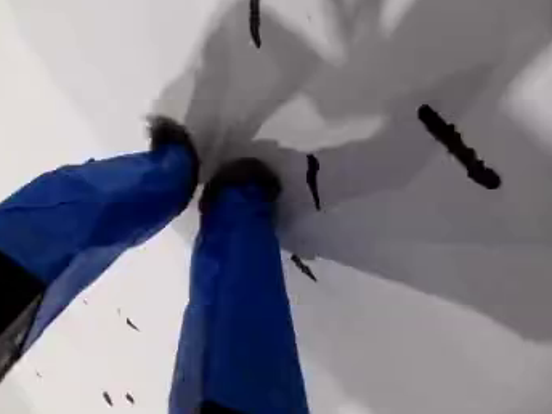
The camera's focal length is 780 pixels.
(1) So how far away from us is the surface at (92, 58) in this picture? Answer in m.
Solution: 0.155 metres
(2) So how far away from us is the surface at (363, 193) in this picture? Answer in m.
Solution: 0.134 metres
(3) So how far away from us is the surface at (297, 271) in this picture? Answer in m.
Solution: 0.149 metres
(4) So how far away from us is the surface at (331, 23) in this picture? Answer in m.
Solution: 0.126 metres
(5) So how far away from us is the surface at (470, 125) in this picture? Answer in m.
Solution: 0.120 metres
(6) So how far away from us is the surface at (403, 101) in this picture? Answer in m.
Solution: 0.124 metres
